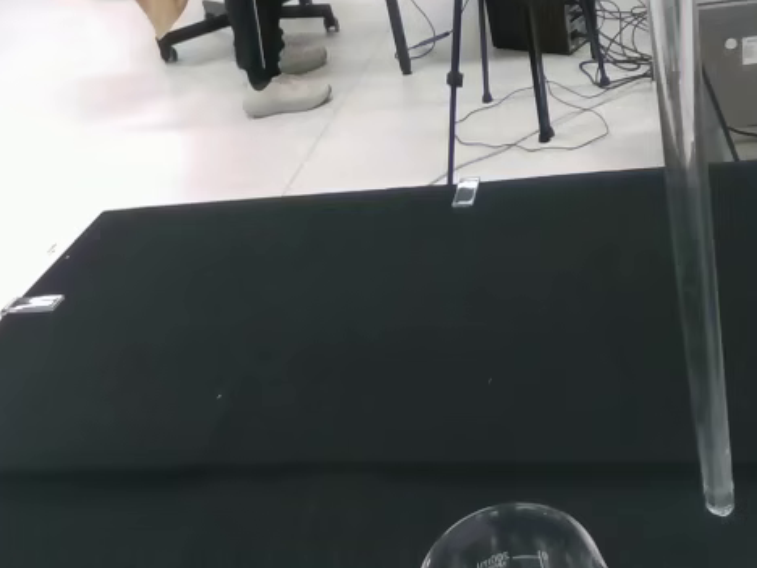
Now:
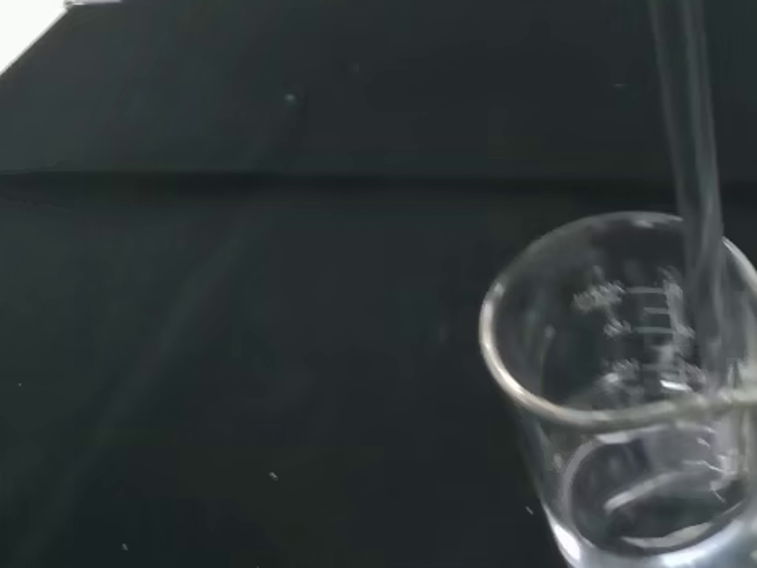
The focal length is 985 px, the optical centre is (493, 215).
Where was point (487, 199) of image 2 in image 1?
[392, 481]
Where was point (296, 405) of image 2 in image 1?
out of view
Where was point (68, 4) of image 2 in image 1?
[4, 312]
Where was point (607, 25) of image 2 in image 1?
[477, 332]
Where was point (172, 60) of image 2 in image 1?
[107, 364]
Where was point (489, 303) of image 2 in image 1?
out of view
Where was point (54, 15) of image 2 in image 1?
out of view
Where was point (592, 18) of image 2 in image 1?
[466, 326]
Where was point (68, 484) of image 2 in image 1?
out of view
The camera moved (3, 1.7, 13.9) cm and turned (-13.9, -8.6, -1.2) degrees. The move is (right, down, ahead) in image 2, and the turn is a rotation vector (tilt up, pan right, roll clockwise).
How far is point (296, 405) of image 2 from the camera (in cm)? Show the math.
Match in image 1: out of view, so can't triangulate
Depth by eye ≈ 36.8 cm
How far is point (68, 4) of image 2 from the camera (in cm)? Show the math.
Match in image 1: (4, 312)
Lens distortion: small
Without the rotation = (4, 312) rotated by (13.9, 8.6, 1.2) degrees = (175, 64)
Disparity in x = 175 − 68 = 107 px
Pixels from centre = 175 − 493 = -318 px
Depth = (focal length × move right − pixels from centre × move ahead) / disparity = (985 × 3 − (-318) × 13.9) / 107 = (2955 − (-4420.2)) / 107 = 7375.2 / 107 = 68.9 cm
